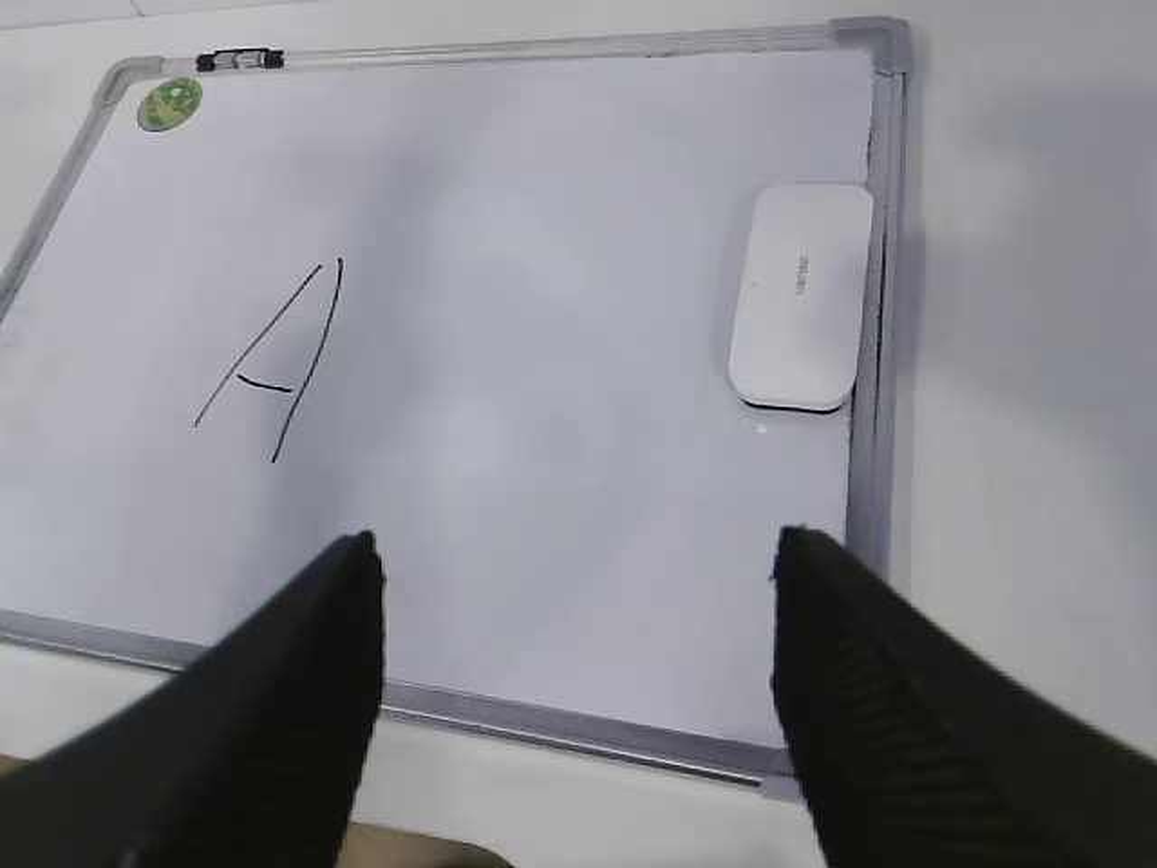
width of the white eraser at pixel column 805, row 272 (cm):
5.8
